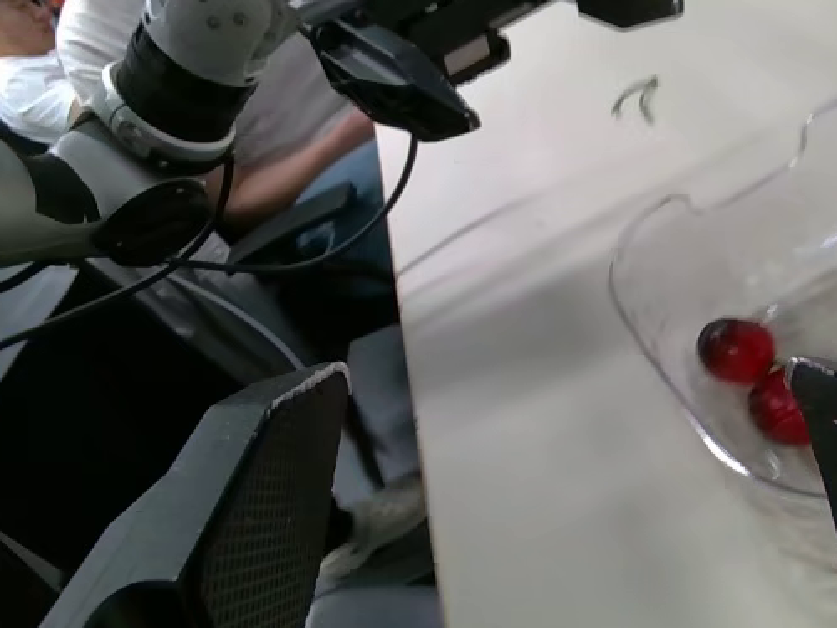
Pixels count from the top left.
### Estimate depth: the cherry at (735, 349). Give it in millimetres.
266

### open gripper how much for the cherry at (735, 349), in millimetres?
31

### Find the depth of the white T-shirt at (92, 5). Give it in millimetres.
873

